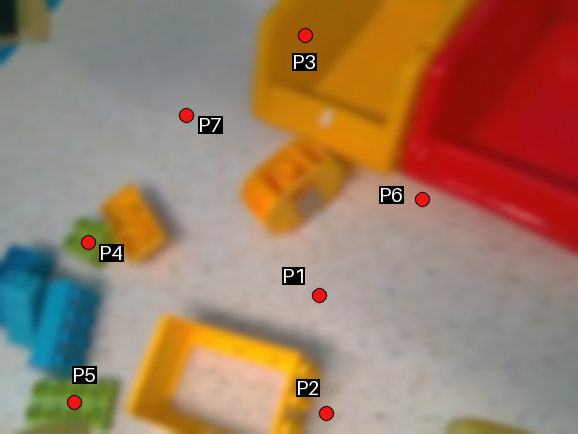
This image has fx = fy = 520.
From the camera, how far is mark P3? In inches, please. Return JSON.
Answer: {"result_in": 15.3}
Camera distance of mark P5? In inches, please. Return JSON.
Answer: {"result_in": 13.1}
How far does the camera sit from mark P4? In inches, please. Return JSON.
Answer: {"result_in": 15.0}
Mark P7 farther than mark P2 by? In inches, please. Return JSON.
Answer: {"result_in": 6.2}
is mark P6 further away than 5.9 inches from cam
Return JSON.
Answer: {"result": true}
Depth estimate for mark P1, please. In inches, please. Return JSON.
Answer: {"result_in": 13.1}
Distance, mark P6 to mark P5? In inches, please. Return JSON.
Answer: {"result_in": 10.5}
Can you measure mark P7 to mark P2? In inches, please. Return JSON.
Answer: {"result_in": 10.9}
